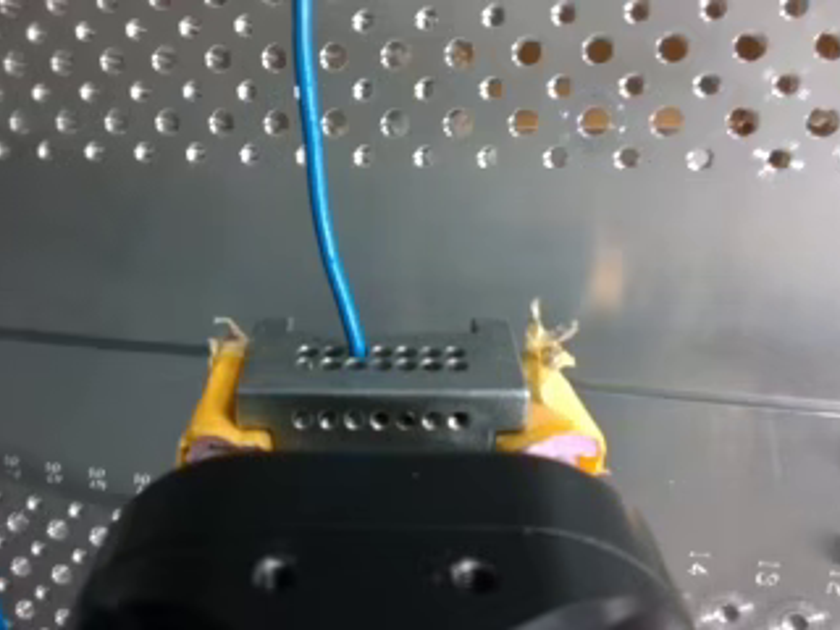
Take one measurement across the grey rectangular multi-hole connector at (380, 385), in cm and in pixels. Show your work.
Real size ~ 4.1 cm
Endpoints: (240, 385), (523, 385)
Size in the image = 523 - 240 = 283 px
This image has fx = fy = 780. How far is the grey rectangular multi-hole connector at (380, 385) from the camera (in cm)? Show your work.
Distance from the camera = focal length * real size / size in the image = 780 * 4.1 / 283 = 11.3 cm
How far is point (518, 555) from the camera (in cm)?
7.4
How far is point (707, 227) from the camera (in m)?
0.227
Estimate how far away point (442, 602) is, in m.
0.070
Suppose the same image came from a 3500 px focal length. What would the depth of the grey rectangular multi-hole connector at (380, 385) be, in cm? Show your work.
Distance from the camera = focal length * real size / size in the image = 3500 * 4.1 / 283 = 50.7 cm
